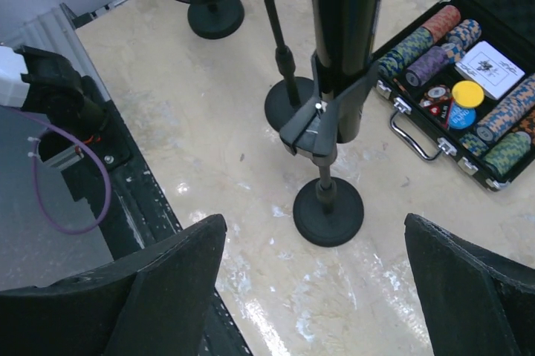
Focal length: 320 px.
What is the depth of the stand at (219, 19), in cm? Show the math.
Physical span ≈ 10.6 cm
Opposite edges: (188, 19), (243, 19)
Apparent span = 243 - 188 = 55 px
Depth = focal length × physical span / apparent span = 320 × 10.6 / 55 = 61.7 cm
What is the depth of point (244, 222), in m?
0.512
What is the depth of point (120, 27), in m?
0.636
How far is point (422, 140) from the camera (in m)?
0.533
